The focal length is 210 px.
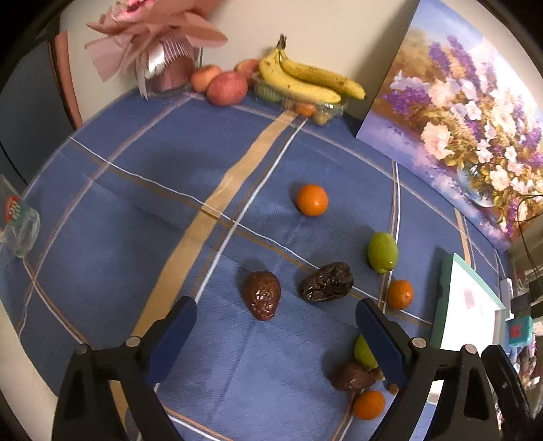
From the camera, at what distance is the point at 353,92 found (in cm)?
29.0

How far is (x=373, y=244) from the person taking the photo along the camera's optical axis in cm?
22.5

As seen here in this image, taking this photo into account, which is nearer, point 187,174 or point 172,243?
point 172,243

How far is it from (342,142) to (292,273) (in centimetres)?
26.4

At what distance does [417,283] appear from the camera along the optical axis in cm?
23.8

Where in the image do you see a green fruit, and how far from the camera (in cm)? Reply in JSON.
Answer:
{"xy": [382, 252], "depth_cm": 21.3}

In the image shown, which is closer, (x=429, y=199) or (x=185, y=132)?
(x=185, y=132)

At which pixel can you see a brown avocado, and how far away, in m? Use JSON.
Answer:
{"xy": [261, 295], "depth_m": 0.173}

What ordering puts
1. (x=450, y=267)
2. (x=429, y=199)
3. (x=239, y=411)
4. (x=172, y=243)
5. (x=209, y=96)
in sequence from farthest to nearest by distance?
1. (x=429, y=199)
2. (x=209, y=96)
3. (x=450, y=267)
4. (x=172, y=243)
5. (x=239, y=411)

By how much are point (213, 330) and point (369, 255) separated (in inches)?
7.44

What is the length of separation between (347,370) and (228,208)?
208 mm

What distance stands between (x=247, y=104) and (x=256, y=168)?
0.182m

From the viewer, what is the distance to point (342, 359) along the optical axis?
0.596 feet

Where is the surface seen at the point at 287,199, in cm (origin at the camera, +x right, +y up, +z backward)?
(1.6, 4.8, -25.1)

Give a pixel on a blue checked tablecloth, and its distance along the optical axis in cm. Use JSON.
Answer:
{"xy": [119, 210], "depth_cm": 20.0}

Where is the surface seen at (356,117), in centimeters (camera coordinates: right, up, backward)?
(19.3, 28.4, -40.1)

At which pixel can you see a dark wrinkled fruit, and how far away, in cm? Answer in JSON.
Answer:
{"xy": [326, 282], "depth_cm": 19.2}

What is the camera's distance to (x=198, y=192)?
0.231 m

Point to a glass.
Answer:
[22,231]

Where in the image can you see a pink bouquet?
[153, 44]

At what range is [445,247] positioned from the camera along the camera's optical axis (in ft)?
0.914

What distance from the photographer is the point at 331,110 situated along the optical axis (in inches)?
12.30

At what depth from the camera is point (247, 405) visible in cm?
14.7
